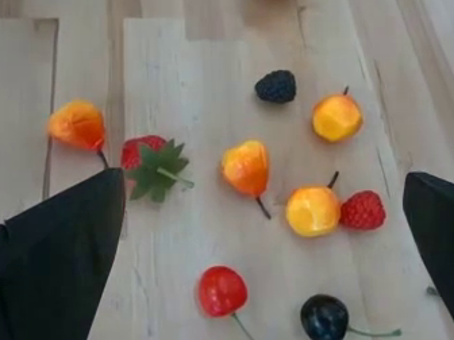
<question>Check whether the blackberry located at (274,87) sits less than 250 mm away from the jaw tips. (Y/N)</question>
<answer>Y.</answer>
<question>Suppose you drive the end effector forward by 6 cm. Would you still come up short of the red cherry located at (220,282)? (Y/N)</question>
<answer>Y.</answer>
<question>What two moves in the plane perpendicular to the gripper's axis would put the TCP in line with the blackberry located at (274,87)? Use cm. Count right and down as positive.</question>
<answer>2.1, 2.7</answer>
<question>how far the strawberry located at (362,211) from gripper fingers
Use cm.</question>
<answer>16.7</answer>
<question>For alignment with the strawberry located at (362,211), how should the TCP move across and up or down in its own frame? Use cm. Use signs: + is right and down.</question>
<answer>6.9, 8.7</answer>
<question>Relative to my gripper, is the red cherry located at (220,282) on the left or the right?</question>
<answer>left</answer>
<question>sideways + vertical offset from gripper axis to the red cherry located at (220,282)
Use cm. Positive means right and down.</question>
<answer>-1.3, 10.4</answer>
